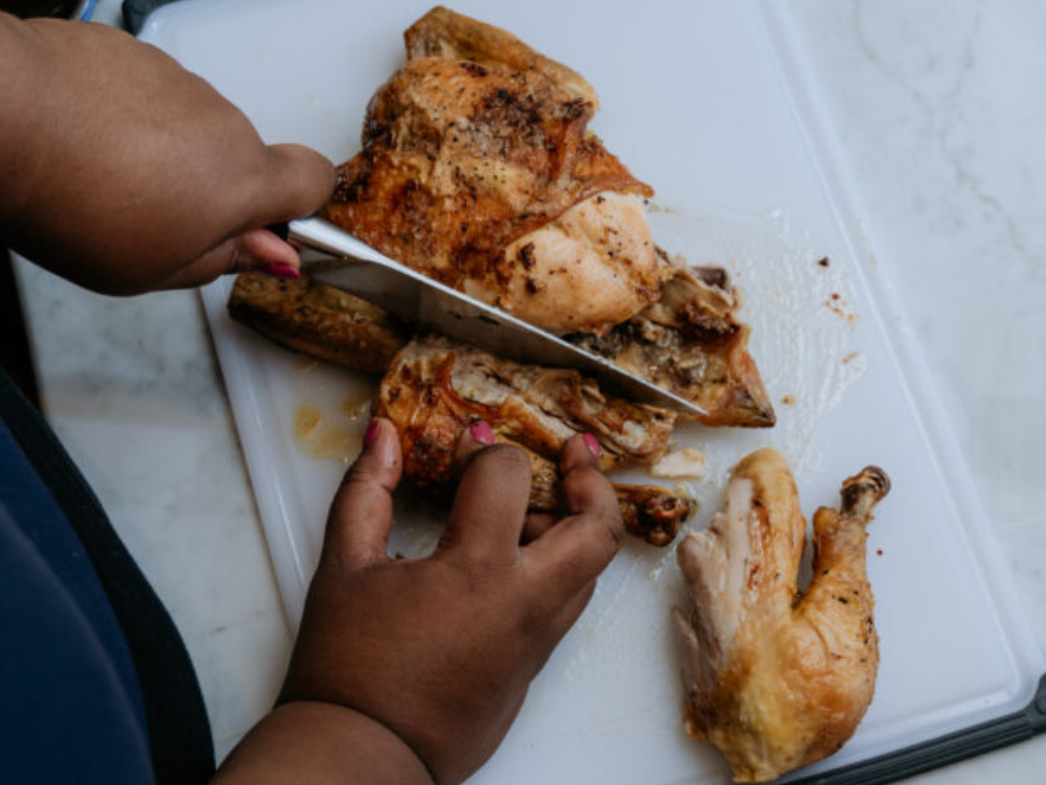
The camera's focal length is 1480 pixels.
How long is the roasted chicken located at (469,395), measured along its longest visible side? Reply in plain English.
around 21.1 cm
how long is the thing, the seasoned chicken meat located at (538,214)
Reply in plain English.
Estimated 20.9 cm.
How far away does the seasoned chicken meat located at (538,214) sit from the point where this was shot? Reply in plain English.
The camera is 59.5 cm from the seasoned chicken meat located at (538,214).
